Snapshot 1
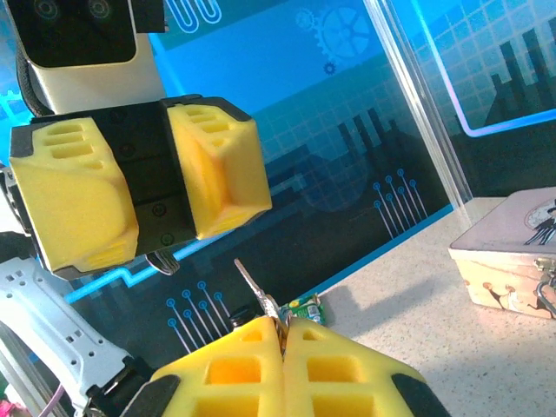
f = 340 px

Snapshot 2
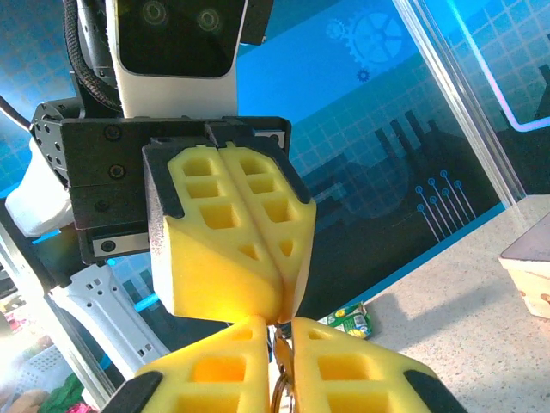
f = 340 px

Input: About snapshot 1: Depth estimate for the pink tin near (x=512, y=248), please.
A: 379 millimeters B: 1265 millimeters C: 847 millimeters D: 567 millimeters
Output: A
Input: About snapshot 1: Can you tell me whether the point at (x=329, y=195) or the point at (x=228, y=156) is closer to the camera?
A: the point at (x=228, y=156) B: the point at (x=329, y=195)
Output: A
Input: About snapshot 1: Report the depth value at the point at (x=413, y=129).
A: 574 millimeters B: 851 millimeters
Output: B
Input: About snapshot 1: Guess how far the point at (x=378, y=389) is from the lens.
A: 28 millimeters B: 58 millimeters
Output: B
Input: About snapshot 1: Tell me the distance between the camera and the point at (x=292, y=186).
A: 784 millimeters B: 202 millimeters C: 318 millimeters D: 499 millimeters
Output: A
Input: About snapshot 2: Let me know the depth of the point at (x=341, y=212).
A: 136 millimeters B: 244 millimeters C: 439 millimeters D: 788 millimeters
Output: D
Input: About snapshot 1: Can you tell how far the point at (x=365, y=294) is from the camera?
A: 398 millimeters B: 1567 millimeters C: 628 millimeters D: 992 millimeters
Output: C
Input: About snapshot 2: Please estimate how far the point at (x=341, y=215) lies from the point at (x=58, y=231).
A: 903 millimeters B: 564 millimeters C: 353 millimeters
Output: B
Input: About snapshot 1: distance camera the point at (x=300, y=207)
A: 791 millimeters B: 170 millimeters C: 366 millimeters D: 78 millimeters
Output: A
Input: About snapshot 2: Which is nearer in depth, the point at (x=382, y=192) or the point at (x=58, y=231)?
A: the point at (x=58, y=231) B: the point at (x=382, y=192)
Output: A
